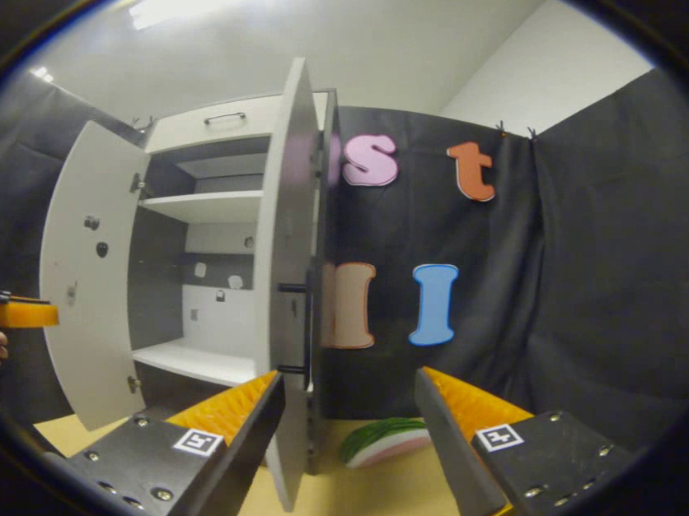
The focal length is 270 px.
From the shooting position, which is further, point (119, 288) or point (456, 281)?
point (456, 281)

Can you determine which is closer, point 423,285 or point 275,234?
point 275,234

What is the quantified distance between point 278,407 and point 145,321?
69.4 centimetres

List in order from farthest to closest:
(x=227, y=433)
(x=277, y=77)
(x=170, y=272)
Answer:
(x=277, y=77) > (x=170, y=272) > (x=227, y=433)

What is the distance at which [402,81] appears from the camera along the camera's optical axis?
5.471 ft

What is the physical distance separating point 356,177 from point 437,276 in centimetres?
47.0

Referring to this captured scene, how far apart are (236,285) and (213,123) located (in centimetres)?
54.1

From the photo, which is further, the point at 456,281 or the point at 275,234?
the point at 456,281

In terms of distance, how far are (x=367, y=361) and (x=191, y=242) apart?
0.754 m

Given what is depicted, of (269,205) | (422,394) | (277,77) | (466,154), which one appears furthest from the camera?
(277,77)

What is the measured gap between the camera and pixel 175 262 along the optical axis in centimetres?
73.3

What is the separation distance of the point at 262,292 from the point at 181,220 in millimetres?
706

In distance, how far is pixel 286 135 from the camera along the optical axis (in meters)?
0.250

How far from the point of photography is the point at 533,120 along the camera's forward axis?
87.2 cm

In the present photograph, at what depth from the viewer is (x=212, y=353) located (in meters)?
0.674

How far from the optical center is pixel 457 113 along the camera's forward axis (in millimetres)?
1695

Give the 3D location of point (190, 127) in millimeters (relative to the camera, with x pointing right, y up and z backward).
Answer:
(-401, 389, -526)

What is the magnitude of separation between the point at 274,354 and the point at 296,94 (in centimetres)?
34.1

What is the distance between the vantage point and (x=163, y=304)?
2.175ft

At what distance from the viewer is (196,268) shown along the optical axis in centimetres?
77.7

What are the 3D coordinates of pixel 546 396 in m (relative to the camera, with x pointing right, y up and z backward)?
(0.727, -0.557, -0.612)

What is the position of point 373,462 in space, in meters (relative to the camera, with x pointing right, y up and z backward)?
(0.078, -0.628, -0.506)

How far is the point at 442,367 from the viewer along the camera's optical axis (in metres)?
0.826
